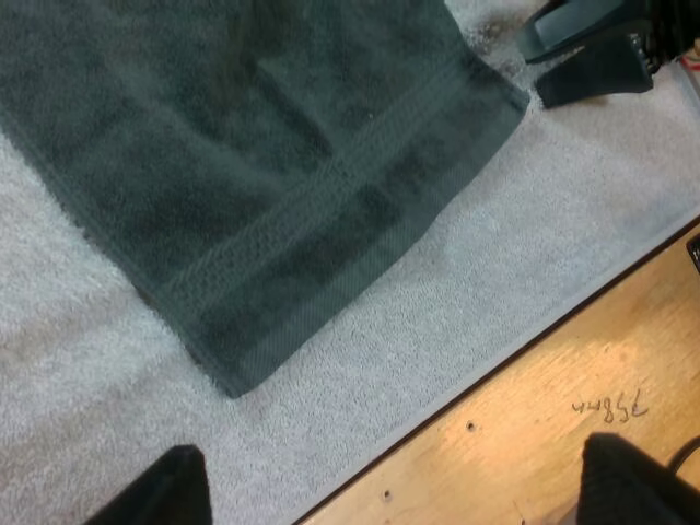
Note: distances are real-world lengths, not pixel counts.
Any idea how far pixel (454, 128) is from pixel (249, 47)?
About 138 mm

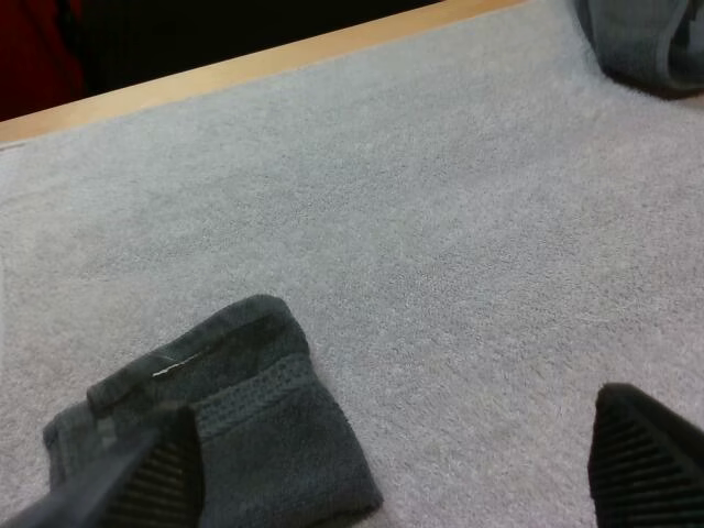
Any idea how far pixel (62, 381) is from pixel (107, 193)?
About 186 mm

